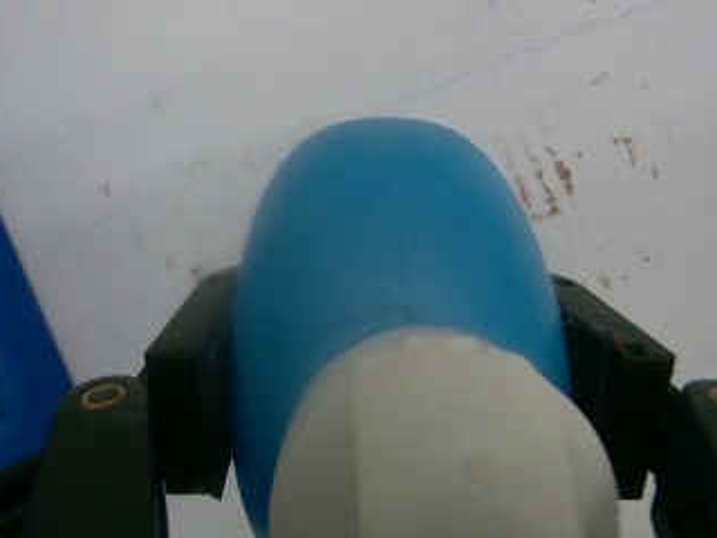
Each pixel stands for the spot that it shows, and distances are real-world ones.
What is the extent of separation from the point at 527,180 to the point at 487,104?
0.041m

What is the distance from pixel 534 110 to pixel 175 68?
0.559 feet

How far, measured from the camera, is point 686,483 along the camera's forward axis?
66 mm

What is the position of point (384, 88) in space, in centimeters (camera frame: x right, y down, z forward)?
(1.2, -8.5, 23.0)

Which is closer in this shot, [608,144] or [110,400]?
[110,400]

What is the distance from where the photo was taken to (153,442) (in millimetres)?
63

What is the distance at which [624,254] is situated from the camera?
239mm

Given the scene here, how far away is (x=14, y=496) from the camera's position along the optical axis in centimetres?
6.5

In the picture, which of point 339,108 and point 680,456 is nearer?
point 680,456

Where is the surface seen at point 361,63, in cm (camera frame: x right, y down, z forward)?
(0.1, -9.6, 22.9)

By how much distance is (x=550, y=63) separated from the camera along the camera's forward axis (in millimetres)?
234

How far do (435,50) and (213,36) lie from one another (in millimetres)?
104

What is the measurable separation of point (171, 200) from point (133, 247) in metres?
0.029

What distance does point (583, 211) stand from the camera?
237 mm

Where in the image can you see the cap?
[442, 447]

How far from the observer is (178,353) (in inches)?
2.80

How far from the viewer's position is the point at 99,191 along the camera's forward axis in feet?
0.735

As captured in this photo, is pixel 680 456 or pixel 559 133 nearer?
pixel 680 456
